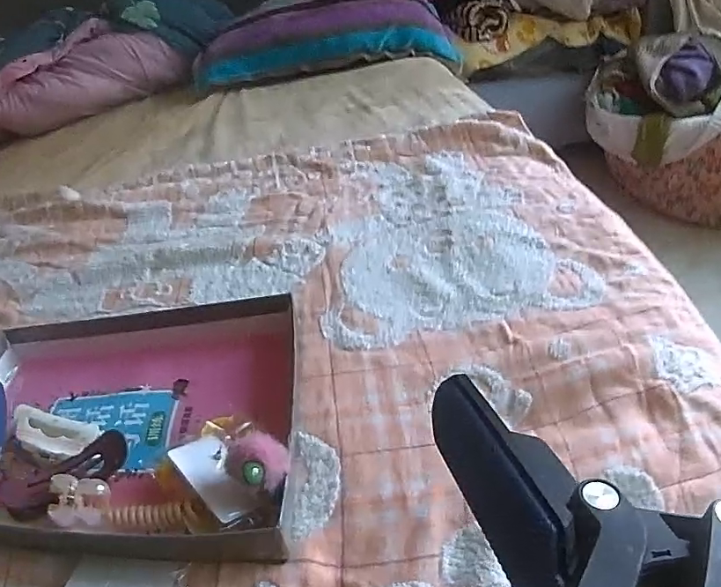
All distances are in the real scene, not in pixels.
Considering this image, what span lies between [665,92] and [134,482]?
1.424 metres

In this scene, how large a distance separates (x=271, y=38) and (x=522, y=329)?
99.6cm

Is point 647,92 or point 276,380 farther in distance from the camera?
point 647,92

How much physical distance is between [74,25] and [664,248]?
1.714m

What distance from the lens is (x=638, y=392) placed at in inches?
14.06

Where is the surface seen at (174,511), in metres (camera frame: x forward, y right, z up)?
(0.306, -0.108, -0.140)

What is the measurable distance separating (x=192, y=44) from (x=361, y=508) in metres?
1.279

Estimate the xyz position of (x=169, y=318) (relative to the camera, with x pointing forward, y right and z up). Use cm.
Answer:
(45.8, -16.7, -2.4)

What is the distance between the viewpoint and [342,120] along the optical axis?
90.4 cm

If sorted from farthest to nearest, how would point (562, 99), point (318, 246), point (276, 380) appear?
point (562, 99)
point (318, 246)
point (276, 380)

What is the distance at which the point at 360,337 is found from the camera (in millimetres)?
454

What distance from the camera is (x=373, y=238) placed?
583 millimetres

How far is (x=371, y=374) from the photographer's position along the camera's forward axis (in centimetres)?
41.8

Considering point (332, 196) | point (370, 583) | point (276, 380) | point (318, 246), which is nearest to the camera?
point (370, 583)

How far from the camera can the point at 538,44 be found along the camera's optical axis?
1470 millimetres

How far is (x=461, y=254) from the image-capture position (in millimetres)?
533

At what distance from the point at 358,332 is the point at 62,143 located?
3.418ft

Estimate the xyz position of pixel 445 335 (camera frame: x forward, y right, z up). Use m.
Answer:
(0.444, 0.071, -0.035)

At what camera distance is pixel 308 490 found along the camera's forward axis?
1.110 feet

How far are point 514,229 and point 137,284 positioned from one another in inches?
16.21

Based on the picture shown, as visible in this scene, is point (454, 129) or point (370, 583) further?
point (454, 129)

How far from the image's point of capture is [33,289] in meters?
0.561

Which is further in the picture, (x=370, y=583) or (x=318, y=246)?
(x=318, y=246)
